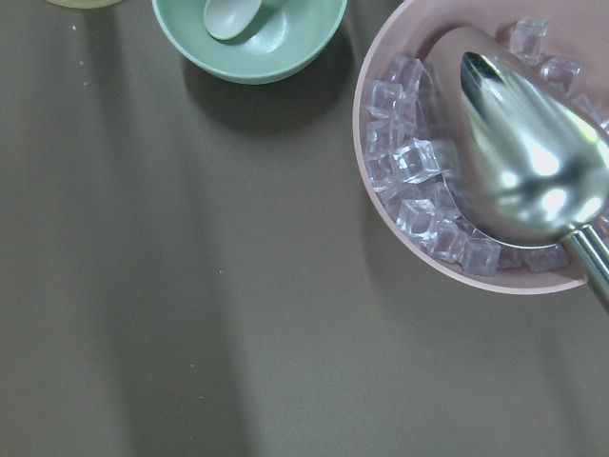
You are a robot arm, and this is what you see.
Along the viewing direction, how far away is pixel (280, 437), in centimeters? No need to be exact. 34 centimeters
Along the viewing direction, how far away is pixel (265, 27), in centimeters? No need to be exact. 35 centimeters
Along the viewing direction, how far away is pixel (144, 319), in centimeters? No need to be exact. 34 centimeters
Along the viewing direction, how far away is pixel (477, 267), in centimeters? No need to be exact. 28 centimeters
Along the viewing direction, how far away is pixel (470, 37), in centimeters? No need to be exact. 28 centimeters
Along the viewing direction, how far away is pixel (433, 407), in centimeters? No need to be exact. 34 centimeters
